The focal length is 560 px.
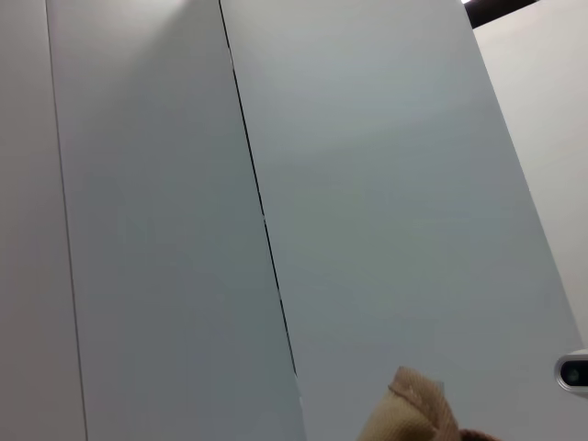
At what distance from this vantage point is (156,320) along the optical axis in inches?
25.62

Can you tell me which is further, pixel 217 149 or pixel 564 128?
pixel 564 128

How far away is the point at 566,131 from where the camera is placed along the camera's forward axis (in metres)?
1.450

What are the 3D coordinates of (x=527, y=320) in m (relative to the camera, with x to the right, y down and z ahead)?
(0.334, 0.136, 0.788)

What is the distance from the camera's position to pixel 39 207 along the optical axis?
21.22 inches

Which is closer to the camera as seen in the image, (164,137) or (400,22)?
(164,137)

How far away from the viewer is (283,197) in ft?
3.205

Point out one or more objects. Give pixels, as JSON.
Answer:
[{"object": "bag", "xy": [410, 413]}]

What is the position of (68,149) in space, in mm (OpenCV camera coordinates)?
(-231, -78, 594)

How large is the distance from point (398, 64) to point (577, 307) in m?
0.852

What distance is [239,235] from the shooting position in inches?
34.97

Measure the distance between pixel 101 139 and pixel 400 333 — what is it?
1.684 ft

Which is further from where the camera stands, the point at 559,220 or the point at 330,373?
the point at 559,220

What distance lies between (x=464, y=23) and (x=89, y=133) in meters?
0.601

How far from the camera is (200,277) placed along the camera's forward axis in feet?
2.482

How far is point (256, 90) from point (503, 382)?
2.081 feet

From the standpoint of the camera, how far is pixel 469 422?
31.23 inches

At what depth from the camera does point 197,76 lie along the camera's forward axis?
0.905 m
